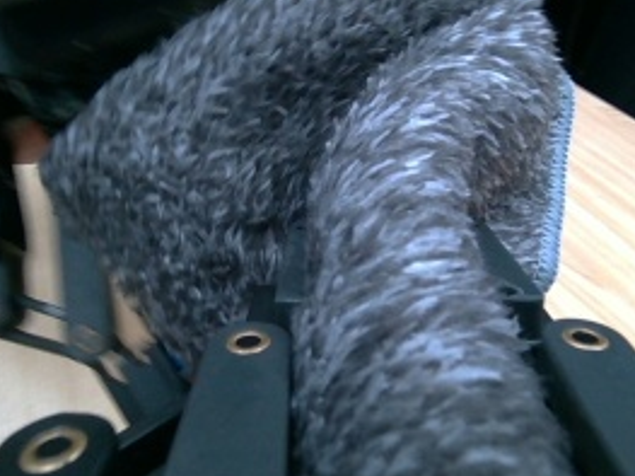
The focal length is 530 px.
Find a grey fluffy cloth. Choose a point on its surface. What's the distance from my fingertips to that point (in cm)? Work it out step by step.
Where the fingertips would meet: at (381, 247), depth ≈ 11.2 cm
Grey fluffy cloth: at (346, 105), depth ≈ 9.4 cm
Ahead = object depth − fingertip depth = 9.4 − 11.2 = -1.8 cm
Right of the fingertips ≈ -0.8 cm
Down from the fingertips ≈ -2.7 cm
Straight-line distance = √(ahead² + right² + down²) = √((-1.8)² + (-0.8)² + (-2.7)²) = 3.3 cm
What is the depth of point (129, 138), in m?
0.111
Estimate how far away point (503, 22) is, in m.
0.095
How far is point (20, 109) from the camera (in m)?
0.128
